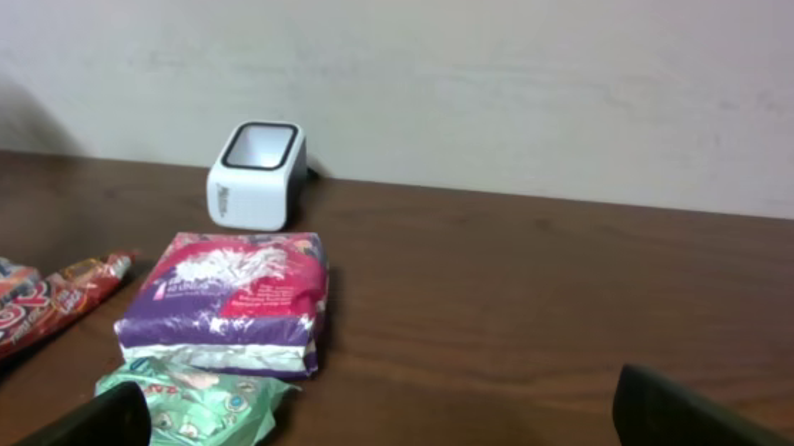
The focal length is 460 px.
Q: What lateral offset do the fingertips have to make up to be aligned with the green packet at (211, 408), in inches? A rough figure will do.
A: Left: 3 in
